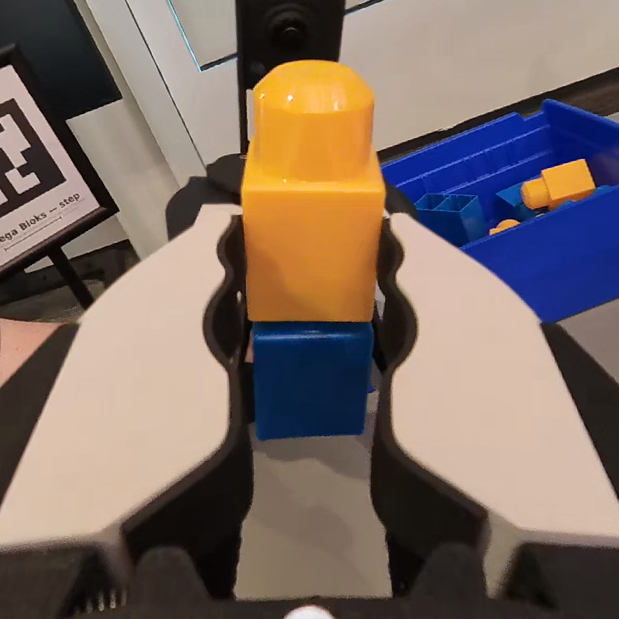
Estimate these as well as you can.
Is point (269, 171) more remote from the camera than point (227, 534)? Write 1 for yes and 0 for no.
1

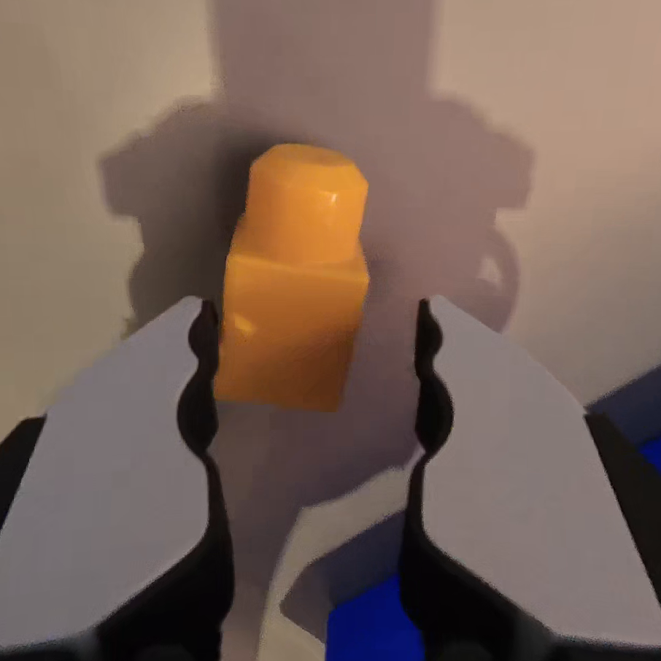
Is point (249, 429) more remote from the camera than point (22, 177)? Write 1 for yes and 0 for no.
1

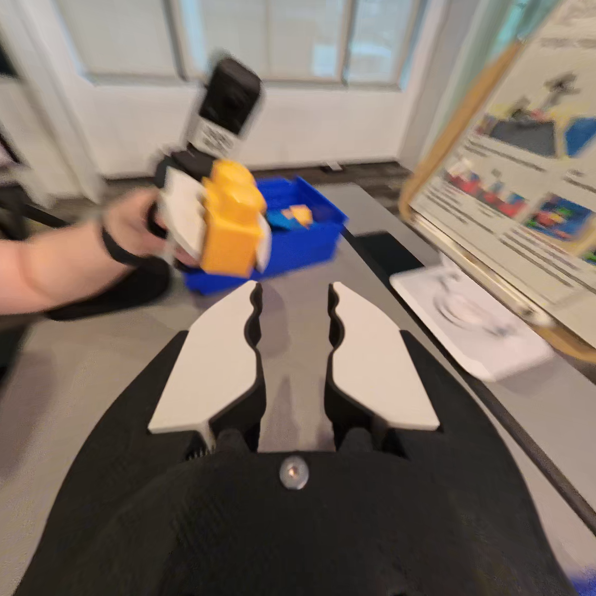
Is point (345, 261) more remote from the camera than point (158, 477)? Write 1 for yes and 0 for no.
1

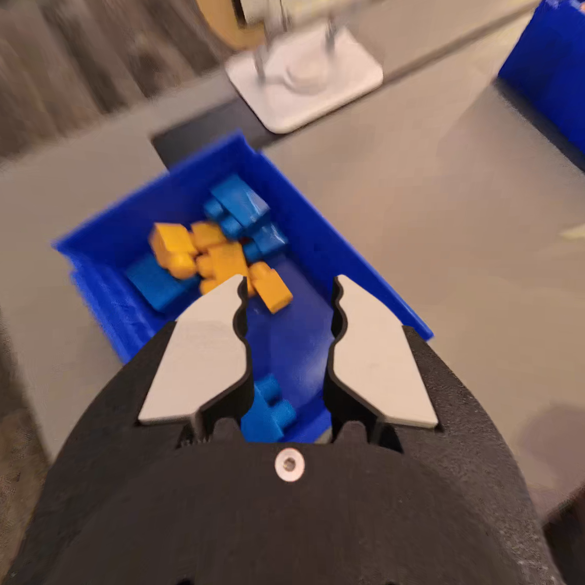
Is point (470, 71) more remote from the camera than point (572, 230)? Write 1 for yes and 0 for no.
1

